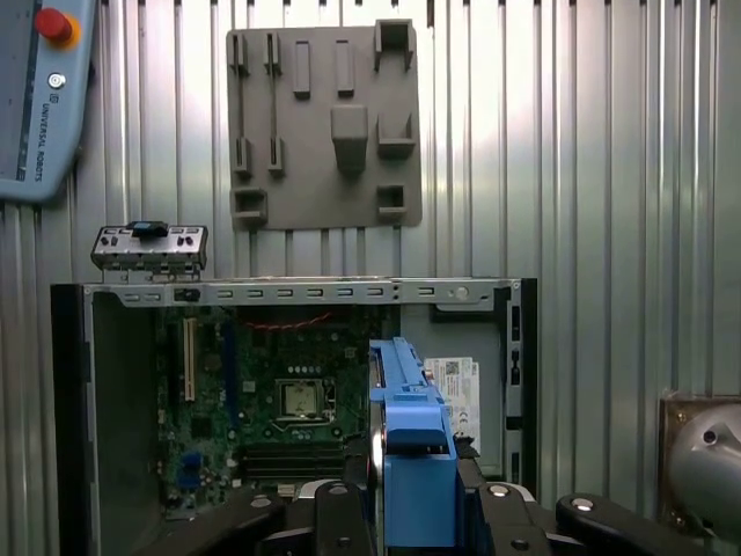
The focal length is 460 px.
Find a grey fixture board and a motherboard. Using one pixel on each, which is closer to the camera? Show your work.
Grey fixture board: pixel (345, 118), depth ≈ 36.1 cm
Motherboard: pixel (263, 387), depth ≈ 49.2 cm
Compare the depths: 36.1 < 49.2
Closer: grey fixture board
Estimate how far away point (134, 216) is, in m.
0.505
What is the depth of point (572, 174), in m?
0.514
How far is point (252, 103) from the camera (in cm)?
49.4
